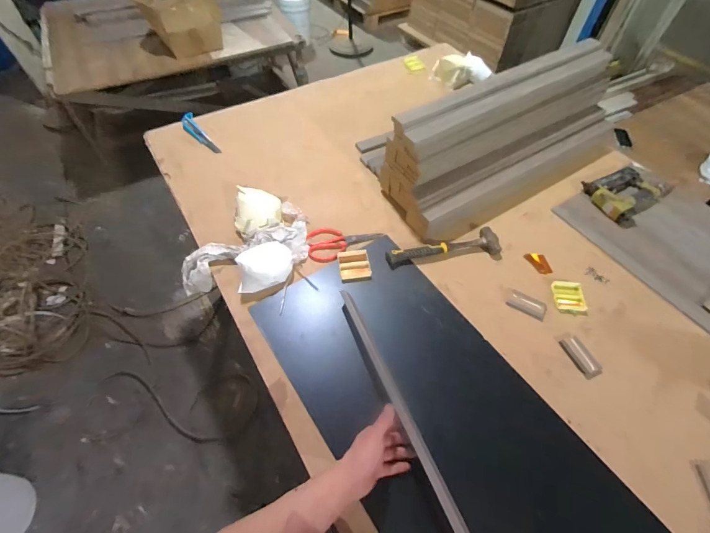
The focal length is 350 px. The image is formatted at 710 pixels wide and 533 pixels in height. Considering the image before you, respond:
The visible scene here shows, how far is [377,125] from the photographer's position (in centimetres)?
113.0

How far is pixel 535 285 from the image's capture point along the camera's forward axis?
2.629 feet

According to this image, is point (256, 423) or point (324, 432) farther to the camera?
point (256, 423)

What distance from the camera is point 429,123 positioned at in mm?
763

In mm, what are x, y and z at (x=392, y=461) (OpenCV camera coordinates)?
(62, 320, 577)

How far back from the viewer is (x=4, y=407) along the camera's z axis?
142.3cm

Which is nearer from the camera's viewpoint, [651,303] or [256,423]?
[651,303]

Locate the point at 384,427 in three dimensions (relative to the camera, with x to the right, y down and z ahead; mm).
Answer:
(45, 245, 536)

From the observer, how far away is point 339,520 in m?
0.560

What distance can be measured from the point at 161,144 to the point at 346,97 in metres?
0.610

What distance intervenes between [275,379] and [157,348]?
47.79 inches

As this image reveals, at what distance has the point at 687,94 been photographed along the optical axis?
79.98 inches

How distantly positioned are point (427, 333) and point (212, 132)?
86.8cm

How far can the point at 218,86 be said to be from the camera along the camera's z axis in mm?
2391

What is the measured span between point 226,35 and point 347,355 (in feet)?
6.166

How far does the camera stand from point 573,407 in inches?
26.14

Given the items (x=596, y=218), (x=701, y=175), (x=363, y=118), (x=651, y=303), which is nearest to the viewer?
(x=651, y=303)

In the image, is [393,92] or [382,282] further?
[393,92]

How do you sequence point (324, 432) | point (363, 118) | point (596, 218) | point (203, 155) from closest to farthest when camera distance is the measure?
point (324, 432), point (596, 218), point (203, 155), point (363, 118)

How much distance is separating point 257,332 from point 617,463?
69.6 cm

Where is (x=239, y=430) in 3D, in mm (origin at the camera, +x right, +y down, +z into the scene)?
(-469, 668, 1431)

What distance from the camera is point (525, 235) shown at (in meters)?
0.879

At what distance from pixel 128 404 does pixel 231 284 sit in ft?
3.844
